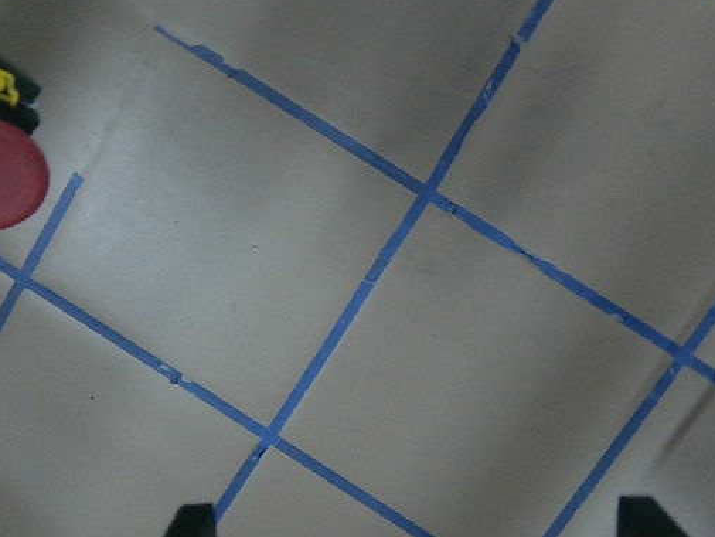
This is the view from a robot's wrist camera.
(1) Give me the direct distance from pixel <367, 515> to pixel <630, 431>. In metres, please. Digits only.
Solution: 0.224
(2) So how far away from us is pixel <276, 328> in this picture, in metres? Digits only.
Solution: 0.539
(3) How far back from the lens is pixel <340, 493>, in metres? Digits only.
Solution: 0.548
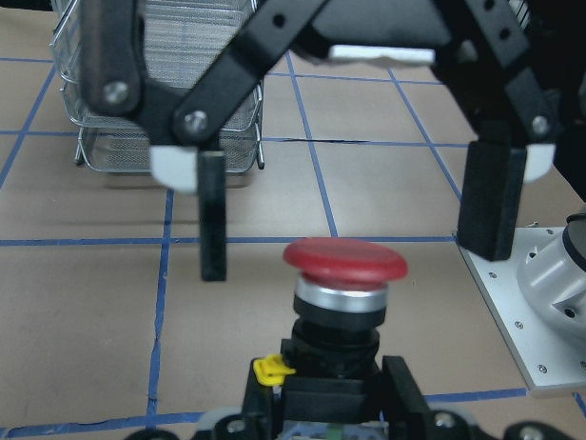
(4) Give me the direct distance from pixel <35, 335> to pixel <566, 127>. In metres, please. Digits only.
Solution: 0.527
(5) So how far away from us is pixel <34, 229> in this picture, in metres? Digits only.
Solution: 0.581
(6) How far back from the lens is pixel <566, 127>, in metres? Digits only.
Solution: 0.137
